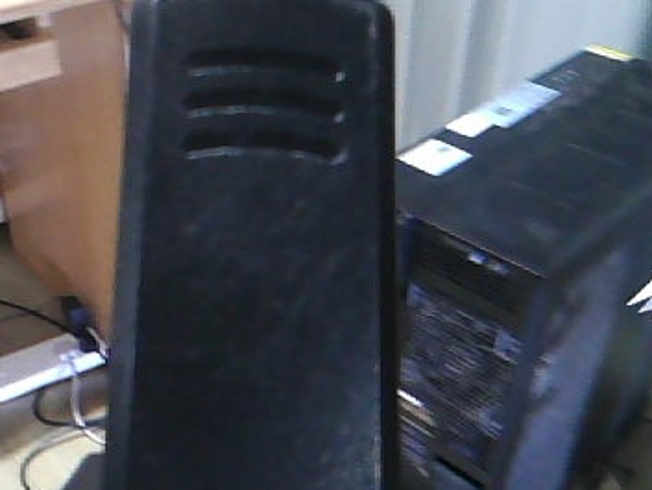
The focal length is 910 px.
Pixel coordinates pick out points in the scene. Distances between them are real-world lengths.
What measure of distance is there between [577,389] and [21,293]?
1.088m

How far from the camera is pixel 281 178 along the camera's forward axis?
112 millimetres

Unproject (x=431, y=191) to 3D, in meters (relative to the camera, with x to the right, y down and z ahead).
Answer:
(0.115, -0.059, 1.023)

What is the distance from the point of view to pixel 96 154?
1.363 meters

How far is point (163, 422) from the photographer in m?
0.099

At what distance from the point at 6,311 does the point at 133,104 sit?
1.689 m

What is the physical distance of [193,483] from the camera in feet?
0.319

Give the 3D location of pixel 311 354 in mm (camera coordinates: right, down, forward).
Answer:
(-2, 13, 105)

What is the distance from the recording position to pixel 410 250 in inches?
39.44

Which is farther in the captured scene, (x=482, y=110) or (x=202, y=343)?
(x=482, y=110)

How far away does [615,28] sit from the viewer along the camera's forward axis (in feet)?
4.960

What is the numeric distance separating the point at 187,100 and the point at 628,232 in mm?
990

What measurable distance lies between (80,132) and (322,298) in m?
1.338

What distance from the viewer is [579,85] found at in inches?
49.49

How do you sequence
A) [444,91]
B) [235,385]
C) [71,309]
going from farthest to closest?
[444,91] > [71,309] > [235,385]

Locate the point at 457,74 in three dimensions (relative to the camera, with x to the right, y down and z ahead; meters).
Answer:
(0.255, -0.334, 1.836)

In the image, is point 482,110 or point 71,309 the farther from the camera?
point 71,309

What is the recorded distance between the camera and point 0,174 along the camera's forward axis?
1.731 meters

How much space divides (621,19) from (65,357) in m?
1.077

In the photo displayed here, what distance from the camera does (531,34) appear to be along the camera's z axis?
64.93 inches

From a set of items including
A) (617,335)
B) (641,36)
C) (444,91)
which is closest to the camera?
(617,335)

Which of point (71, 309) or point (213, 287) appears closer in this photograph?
point (213, 287)

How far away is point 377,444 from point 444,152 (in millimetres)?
1011
